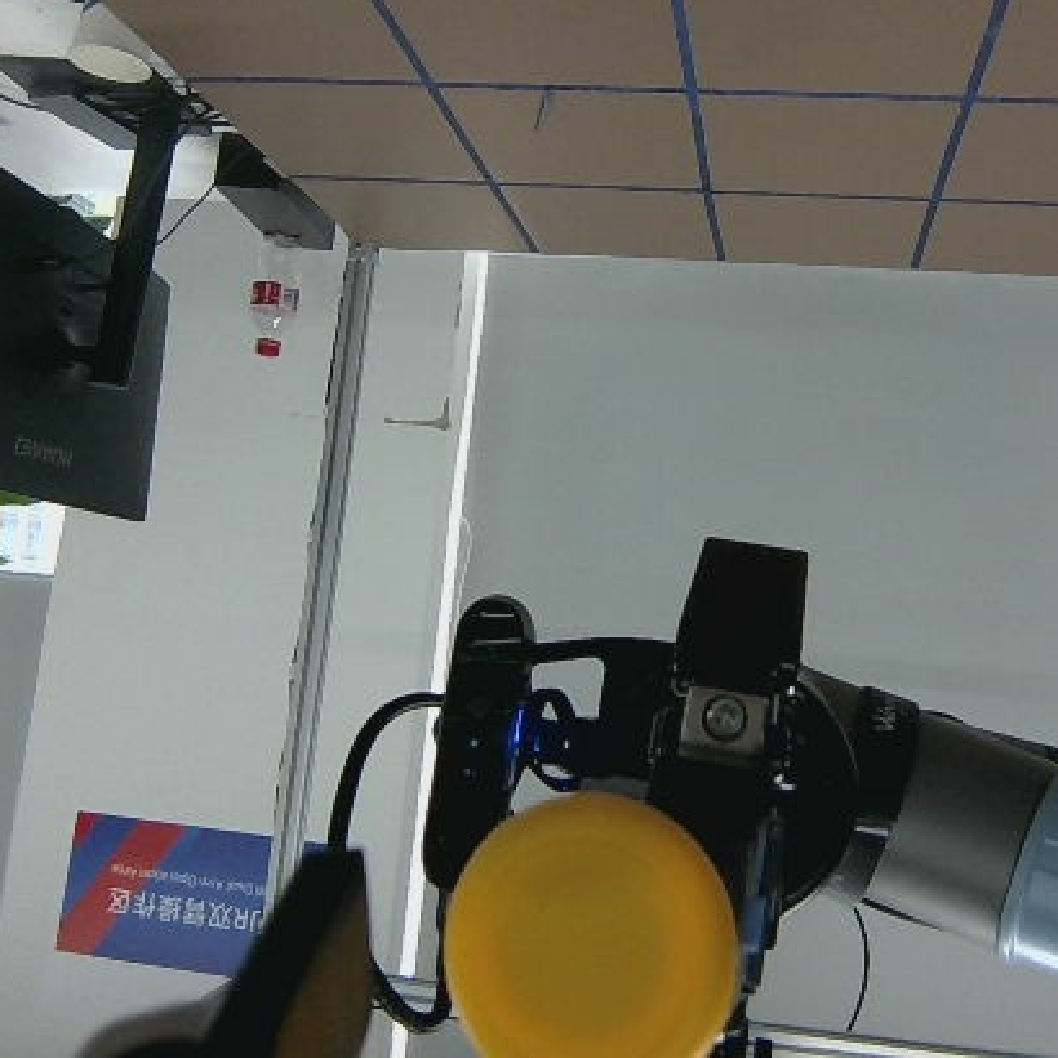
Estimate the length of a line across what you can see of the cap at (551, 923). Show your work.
Real size ≈ 4.1 cm
Opposite edges: (447, 923), (736, 923)
Size in the image = 736 − 447 = 289 px
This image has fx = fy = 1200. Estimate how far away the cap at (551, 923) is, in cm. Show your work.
Distance from the camera = focal length × real size ÷ size in the image = 1200 × 4.1 ÷ 289 = 17.0 cm
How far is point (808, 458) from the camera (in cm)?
262.3
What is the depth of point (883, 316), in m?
2.655
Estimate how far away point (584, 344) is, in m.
2.722
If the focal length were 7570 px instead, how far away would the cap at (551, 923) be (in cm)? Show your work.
Distance from the camera = focal length × real size ÷ size in the image = 7570 × 4.1 ÷ 289 = 107.4 cm
